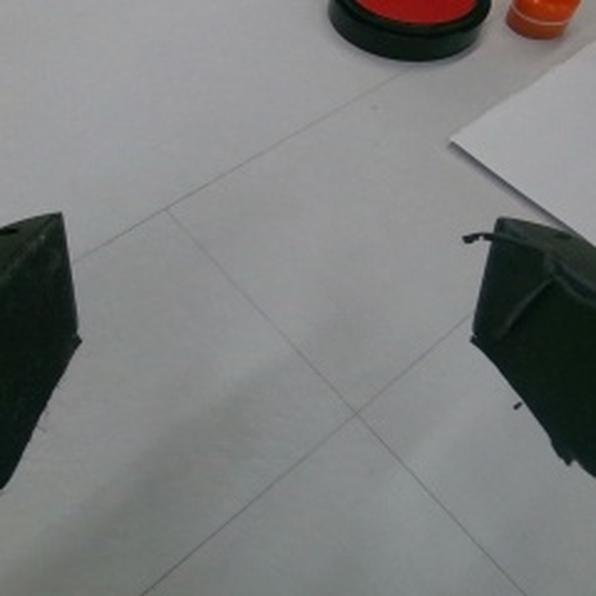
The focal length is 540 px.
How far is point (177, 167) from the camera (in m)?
0.19
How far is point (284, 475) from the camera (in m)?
0.14
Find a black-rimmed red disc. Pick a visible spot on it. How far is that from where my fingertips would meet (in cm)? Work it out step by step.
Where the fingertips would meet: pixel (264, 275), depth ≈ 10.8 cm
Black-rimmed red disc: pixel (406, 31), depth ≈ 21.8 cm
Ahead = object depth - fingertip depth = 21.8 - 10.8 = 11.0 cm
Right of the fingertips ≈ 6.2 cm
Down from the fingertips ≈ -10.4 cm
Distance = √(ahead² + right² + down²) = √(11.0² + 6.2² + (-10.4)²) = 16.4 cm
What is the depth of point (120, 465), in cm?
13.9
